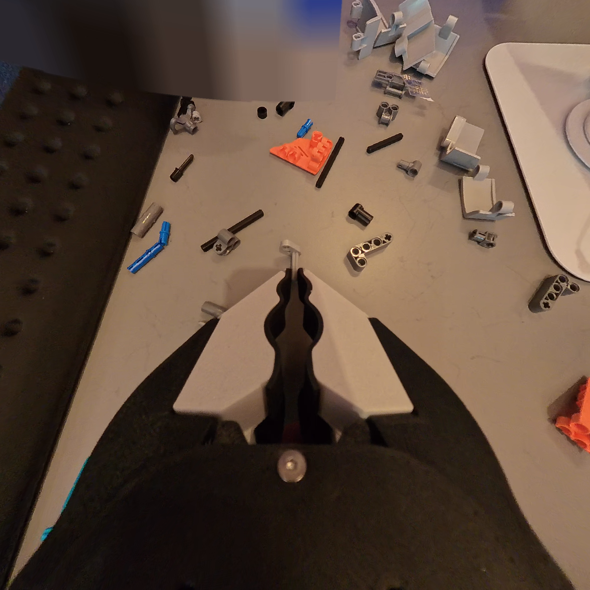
(1) Along the viewing direction, how far away is the small light grey peg located at (x=292, y=250)? Reply in plain English.
Solution: The small light grey peg located at (x=292, y=250) lies at roughly 161 mm from the camera.
(2) Please identify which of point (x=218, y=407) and point (x=336, y=245) is nearest the camera. Reply in plain English.
Solution: Weighing point (x=218, y=407) against point (x=336, y=245) for camera distance, the nearer is point (x=218, y=407).
(3) Which of point (x=459, y=129) and point (x=108, y=320) is at the front, depth-wise? Reply in plain English.
Solution: Of point (x=459, y=129) and point (x=108, y=320), the shallower in depth is point (x=108, y=320).
(4) What's the depth to point (x=265, y=268)? Reply in plain English.
Solution: The camera is separated from point (x=265, y=268) by 160 mm.
